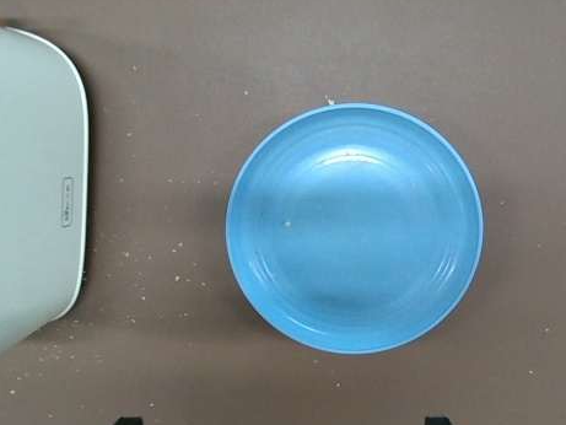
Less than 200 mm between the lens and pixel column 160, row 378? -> No
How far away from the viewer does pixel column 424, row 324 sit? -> Looks like 375 mm.
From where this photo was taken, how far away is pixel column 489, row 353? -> About 398 mm.
